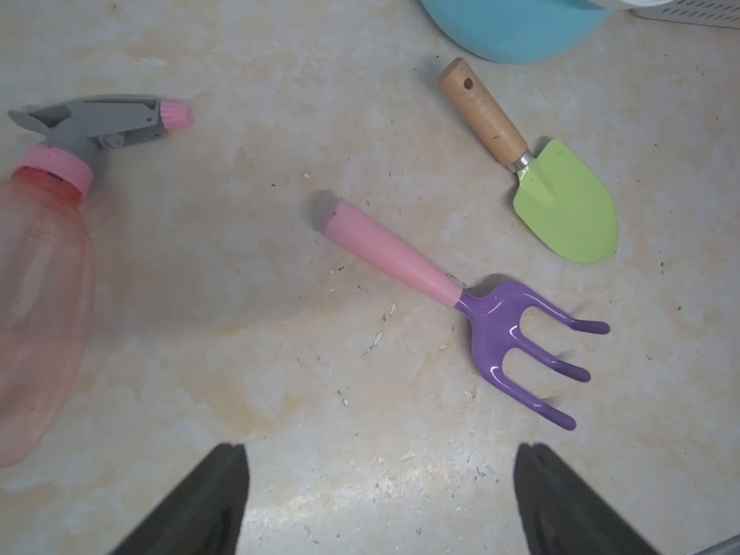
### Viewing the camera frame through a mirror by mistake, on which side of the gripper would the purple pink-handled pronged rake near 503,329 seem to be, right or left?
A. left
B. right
A.

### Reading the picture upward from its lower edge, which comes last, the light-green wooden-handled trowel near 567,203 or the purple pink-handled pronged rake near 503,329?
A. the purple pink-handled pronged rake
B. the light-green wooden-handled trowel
B.

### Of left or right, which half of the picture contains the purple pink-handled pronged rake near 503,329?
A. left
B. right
B.

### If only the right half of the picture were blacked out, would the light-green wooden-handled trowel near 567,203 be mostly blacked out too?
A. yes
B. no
A.

